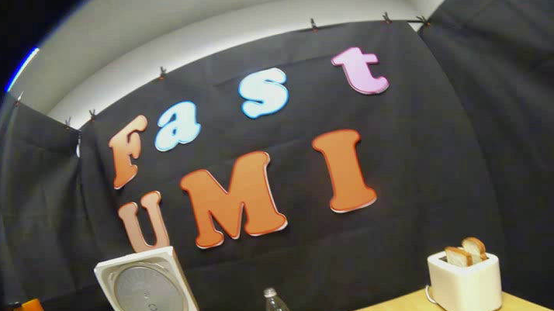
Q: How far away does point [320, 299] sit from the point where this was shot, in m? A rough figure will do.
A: About 0.72 metres
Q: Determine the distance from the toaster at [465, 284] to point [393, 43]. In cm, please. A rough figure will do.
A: About 110 centimetres
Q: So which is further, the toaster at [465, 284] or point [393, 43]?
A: Point [393, 43]
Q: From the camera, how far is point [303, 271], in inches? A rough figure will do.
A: About 30 inches
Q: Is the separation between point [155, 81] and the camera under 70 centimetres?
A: No
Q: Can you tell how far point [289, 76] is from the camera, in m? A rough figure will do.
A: About 0.97 metres
